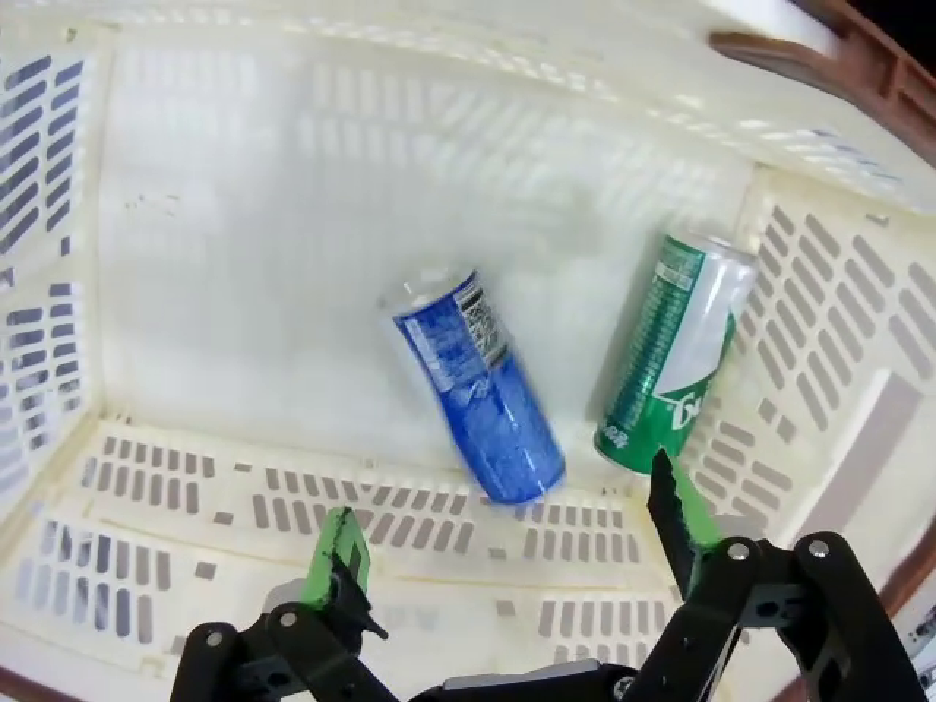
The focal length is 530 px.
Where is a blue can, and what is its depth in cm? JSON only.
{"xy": [476, 383], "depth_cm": 25.3}
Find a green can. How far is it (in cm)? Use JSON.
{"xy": [676, 356], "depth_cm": 25.6}
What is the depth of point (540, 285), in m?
0.279
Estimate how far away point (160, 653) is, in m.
0.169
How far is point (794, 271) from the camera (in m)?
0.228
